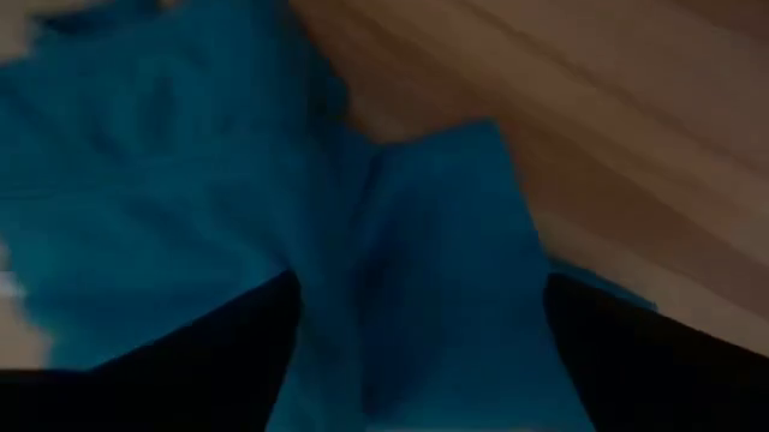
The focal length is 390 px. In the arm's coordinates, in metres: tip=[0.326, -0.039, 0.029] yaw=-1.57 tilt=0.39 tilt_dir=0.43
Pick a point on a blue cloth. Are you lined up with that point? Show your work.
Blue cloth: pixel (419, 276)
Going straight down, the gripper lands at: (431, 267)
Gap right in the picture ~ -0.004 m
Gap up in the picture ~ -0.004 m
Picture right, in the arm's axes = (cos(yaw), sin(yaw)) = (cos(-1.57), sin(-1.57)) = (0.001, -1.000)
Picture up, in the arm's axes = (-sin(yaw), cos(yaw)) = (1.000, 0.001)
Move = gap right * picture right + gap up * picture up = -0.004 * (0.001, -1.000) + (-0.004) * (1.000, 0.001) = (-0.004, 0.004) m
New position = tip + move = (0.326, -0.039) + (-0.004, 0.004) = (0.322, -0.035) m
Length of the move = sqrt((-0.004)**2 + 0.004**2) = 0.006 m
Lined up (within 0.02 m)? 0.006 < 0.02, so yes
